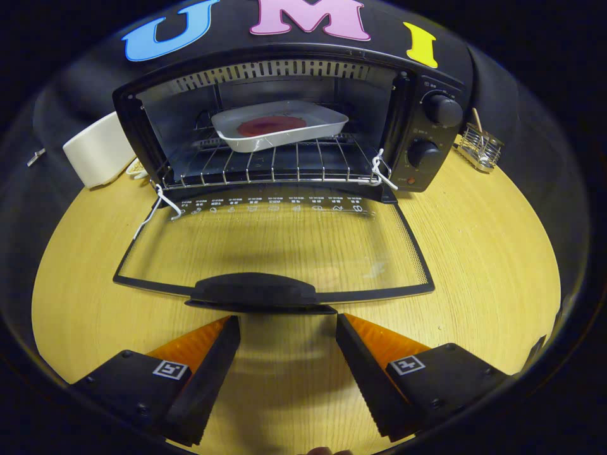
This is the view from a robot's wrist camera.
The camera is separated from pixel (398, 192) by 269mm.
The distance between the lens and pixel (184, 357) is 73mm.
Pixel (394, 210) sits 243mm from the camera.
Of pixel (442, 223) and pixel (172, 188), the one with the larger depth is pixel (442, 223).
